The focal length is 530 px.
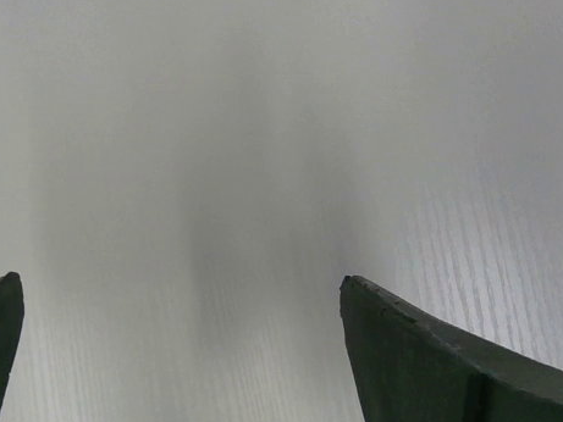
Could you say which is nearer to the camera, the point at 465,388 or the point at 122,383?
the point at 465,388

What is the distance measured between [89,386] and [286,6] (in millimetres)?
206

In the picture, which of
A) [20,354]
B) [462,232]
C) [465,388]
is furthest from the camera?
[20,354]

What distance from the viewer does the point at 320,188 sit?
242 mm

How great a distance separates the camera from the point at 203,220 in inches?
9.75

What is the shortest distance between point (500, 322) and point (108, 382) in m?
0.176

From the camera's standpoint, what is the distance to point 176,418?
241mm

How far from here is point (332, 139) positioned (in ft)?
0.799

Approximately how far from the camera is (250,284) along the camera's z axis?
242mm

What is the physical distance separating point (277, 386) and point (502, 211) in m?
0.120

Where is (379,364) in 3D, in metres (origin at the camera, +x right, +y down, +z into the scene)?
(0.022, 0.035, 0.125)

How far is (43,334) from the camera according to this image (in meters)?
0.253

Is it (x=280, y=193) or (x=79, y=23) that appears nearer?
(x=280, y=193)

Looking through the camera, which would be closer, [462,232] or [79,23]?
[462,232]

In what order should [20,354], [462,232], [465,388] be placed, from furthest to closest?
[20,354]
[462,232]
[465,388]

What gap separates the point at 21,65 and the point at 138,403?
0.617ft

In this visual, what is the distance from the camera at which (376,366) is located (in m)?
0.126

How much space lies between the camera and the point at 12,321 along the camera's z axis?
0.425 feet

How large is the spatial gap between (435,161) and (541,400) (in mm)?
173

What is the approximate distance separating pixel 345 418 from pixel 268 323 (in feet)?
0.168

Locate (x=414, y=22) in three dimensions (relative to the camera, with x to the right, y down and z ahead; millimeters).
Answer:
(57, -83, 244)

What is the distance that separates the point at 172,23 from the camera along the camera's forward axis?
259 millimetres

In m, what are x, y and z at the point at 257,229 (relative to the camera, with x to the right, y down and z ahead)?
(-0.012, 0.009, 0.244)
